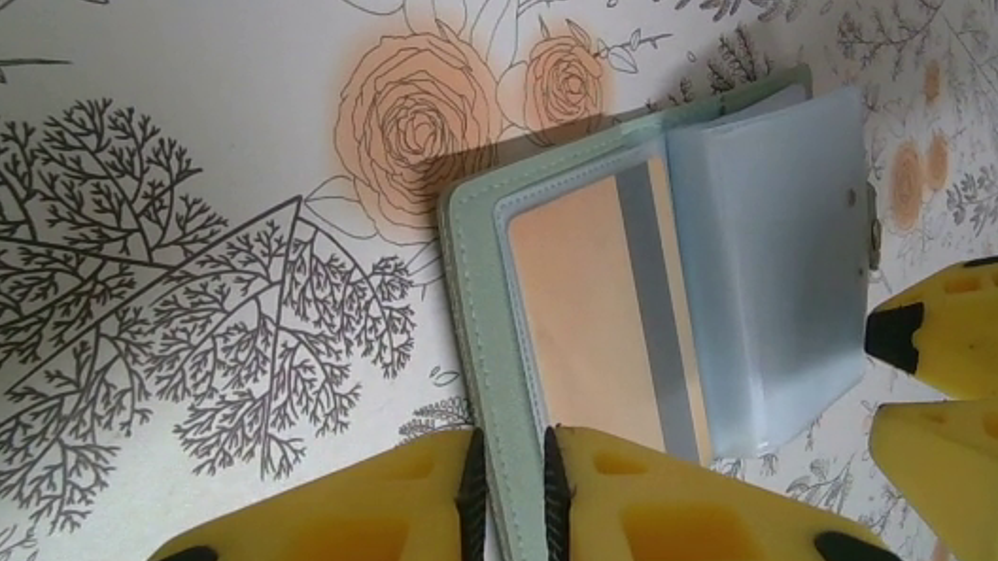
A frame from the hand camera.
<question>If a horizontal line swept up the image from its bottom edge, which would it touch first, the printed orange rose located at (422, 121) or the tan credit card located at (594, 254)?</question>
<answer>the tan credit card</answer>
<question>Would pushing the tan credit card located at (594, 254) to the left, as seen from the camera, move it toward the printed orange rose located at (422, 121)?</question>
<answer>yes</answer>
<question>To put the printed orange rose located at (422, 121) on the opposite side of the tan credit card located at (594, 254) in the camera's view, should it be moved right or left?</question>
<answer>right</answer>
